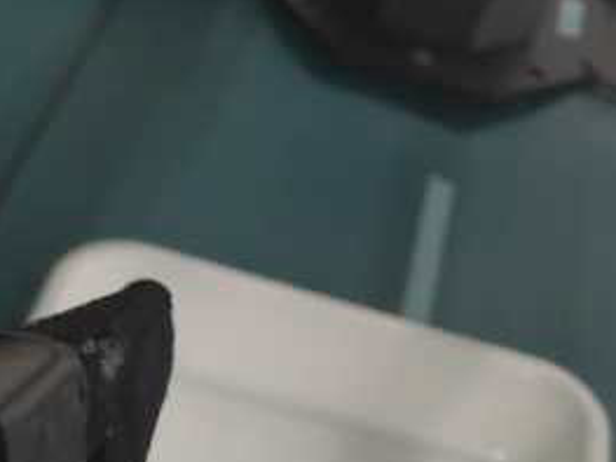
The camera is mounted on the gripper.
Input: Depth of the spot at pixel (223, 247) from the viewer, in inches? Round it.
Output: It's roughly 26 inches from the lens.
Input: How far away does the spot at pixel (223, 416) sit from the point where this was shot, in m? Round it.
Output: Close to 0.59 metres.
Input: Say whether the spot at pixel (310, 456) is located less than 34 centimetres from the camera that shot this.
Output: No
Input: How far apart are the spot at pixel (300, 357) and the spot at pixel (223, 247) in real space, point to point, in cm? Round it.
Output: Around 9 centimetres, point to point.
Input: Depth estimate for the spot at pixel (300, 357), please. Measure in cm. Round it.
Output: It's roughly 60 centimetres from the lens.
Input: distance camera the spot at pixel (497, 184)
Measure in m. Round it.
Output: The camera is 0.75 metres from the spot at pixel (497, 184).
